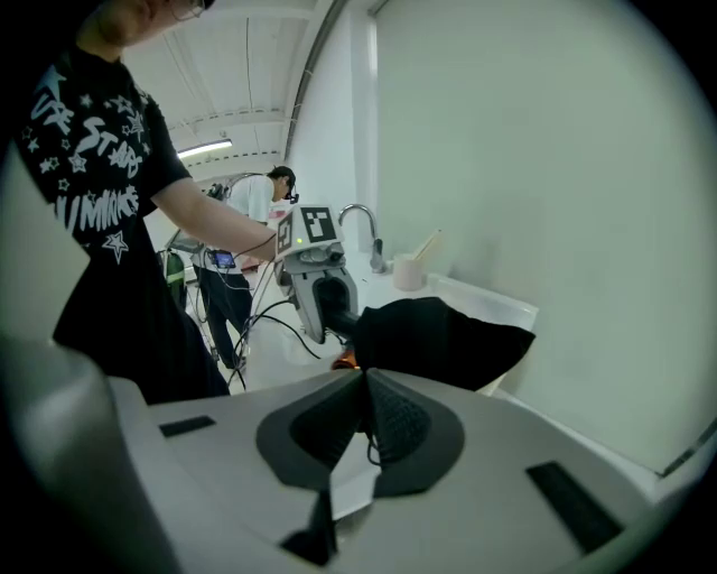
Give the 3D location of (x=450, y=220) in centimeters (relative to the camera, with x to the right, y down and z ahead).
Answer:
(30.7, -22.6, 52.1)

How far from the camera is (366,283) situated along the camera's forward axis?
61.1 cm

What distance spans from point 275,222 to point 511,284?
1.586 m

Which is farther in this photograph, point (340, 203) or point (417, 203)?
point (340, 203)

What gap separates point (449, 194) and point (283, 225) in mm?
544

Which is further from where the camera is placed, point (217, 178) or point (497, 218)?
point (217, 178)

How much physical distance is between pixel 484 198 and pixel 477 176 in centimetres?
7.4

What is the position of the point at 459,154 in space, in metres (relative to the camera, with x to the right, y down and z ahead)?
(0.318, -0.426, 0.418)

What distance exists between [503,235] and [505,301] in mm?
199

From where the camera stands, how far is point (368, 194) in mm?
784

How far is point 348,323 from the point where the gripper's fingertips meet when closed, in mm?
117

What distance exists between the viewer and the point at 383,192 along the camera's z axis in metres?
0.778

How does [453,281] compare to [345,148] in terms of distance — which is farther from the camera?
[345,148]

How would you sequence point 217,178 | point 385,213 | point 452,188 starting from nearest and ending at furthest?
point 452,188
point 385,213
point 217,178

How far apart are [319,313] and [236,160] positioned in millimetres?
5301

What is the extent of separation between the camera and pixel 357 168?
2.388 ft

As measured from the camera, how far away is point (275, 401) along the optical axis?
0.201 feet

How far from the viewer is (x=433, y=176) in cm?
53.1

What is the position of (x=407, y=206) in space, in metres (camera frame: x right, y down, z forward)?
(0.197, -0.341, 0.676)

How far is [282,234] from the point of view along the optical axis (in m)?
0.220

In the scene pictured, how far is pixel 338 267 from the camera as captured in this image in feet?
0.888

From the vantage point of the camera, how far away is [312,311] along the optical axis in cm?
21.5

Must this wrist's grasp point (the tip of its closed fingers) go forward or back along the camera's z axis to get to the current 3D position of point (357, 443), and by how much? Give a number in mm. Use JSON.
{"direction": "forward", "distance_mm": 45}

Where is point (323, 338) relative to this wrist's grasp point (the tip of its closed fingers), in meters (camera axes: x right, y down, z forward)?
(-0.042, 0.014, 0.103)

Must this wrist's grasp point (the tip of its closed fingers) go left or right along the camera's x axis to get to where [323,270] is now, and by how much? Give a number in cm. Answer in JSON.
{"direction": "left", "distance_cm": 5.1}

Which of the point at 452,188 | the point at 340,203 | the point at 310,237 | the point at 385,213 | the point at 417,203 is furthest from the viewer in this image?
the point at 340,203

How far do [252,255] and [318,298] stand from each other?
0.577ft
